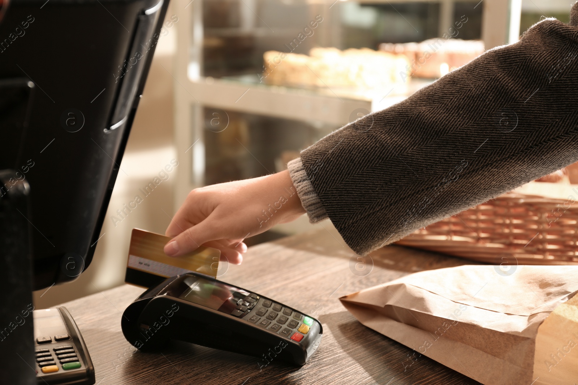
[request] What's the distance to the ribbed cuff @ (306, 191) from the camera position, in millimeters? Don't use digits.
[reply] Six hundred forty millimetres.
[request] What's the distance to the gold credit card @ (162, 264) from the camera position, in millimeters? Don't use digits.
[reply] Six hundred seventy-seven millimetres.
[request] For this image, is the point at (53, 115) less than 1000 millimetres away from the camera?
[reply] Yes.
[request] Estimate the camera's range to the point at (498, 279). (in millimeters) Don't use digits.
[reply] Six hundred sixty-four millimetres.
[request] the depth at the point at (412, 192), in millimeters? Don't use digits.
[reply] Six hundred twenty-five millimetres.
[request] What's the distance from my viewpoint to the payment terminal @ (220, 319), in millimeters? Don't use digits.
[reply] Six hundred twelve millimetres.
[request] How far does the point at (327, 208) lie from the point of view of this shot, in millimeters? Don't use digits.
[reply] Six hundred thirty-five millimetres.
